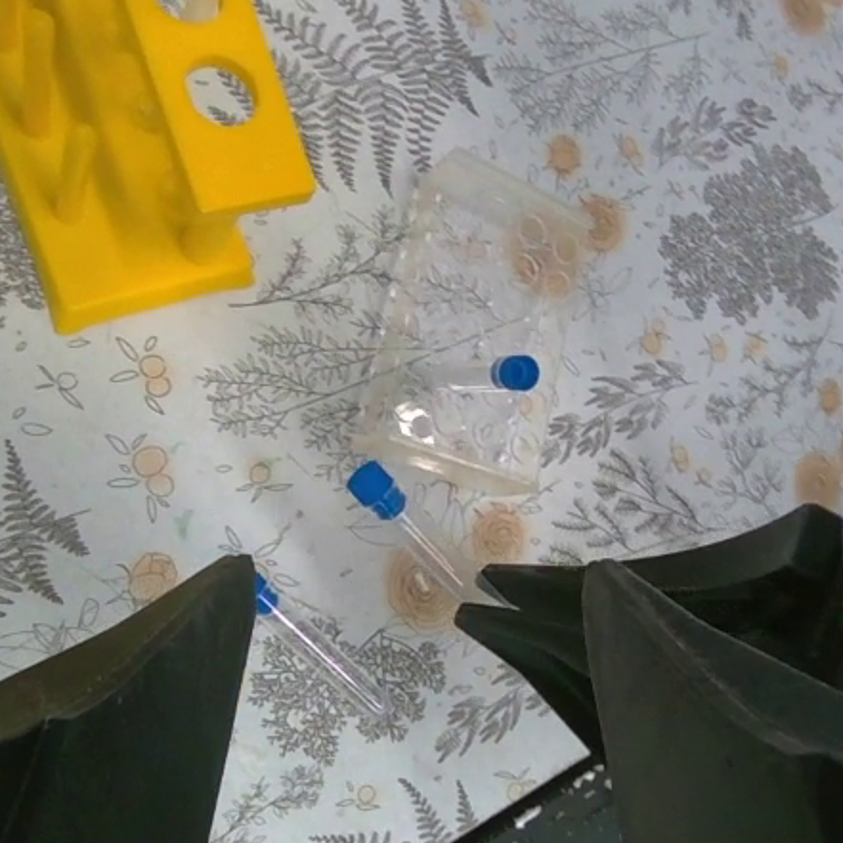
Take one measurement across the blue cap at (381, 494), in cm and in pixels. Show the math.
Physical span ≈ 1.9 cm
Opposite edges: (357, 470), (400, 513)
Span in pixels = √((400 - 357)² + (513 - 470)²) = 61 px
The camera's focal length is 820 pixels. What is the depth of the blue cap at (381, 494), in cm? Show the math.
Distance = focal length × physical span / span in pixels = 820 × 1.9 / 61 = 25.5 cm
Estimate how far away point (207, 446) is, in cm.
32.4
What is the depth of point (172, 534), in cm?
31.6
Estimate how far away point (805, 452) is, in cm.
48.0
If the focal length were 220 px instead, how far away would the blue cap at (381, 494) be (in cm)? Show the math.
Distance = focal length × physical span / span in pixels = 220 × 1.9 / 61 = 6.9 cm
